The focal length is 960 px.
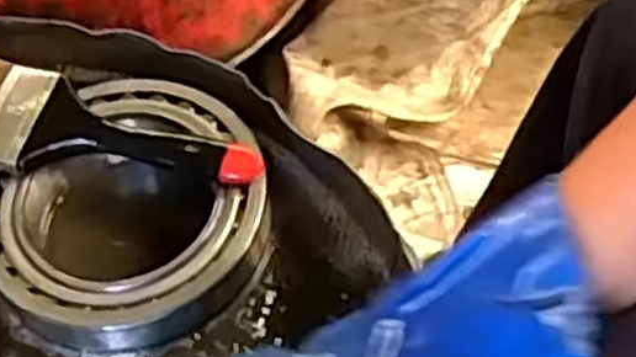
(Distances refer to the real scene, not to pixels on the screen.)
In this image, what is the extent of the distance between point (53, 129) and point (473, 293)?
0.28 metres

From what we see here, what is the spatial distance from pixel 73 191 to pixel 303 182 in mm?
150

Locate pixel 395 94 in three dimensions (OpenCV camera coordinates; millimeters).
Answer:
(77, -84, 954)

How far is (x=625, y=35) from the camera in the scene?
0.47 m

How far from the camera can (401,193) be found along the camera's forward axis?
0.93m

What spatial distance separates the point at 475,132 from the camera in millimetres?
1021

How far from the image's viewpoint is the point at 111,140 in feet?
1.80

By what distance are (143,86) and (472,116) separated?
0.53m

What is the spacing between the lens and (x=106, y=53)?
62.1cm

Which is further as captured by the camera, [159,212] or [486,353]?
[159,212]

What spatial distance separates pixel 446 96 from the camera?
1.01 meters

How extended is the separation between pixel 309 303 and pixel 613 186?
0.23 meters

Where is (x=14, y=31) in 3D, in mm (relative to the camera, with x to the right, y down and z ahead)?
(-200, -97, 628)

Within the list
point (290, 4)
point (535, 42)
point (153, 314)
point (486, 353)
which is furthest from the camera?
point (535, 42)

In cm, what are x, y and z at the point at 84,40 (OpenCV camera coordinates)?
(-15.2, -9.0, 62.0)

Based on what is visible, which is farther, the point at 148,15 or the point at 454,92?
the point at 454,92

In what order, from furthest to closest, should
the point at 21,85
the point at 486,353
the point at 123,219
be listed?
the point at 123,219 → the point at 21,85 → the point at 486,353

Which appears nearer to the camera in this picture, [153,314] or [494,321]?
[494,321]

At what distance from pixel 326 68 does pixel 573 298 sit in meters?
0.61

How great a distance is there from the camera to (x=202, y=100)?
1.899 feet

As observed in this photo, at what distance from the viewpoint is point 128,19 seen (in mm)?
724

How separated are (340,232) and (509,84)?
0.54m

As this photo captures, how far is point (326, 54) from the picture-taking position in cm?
92.2
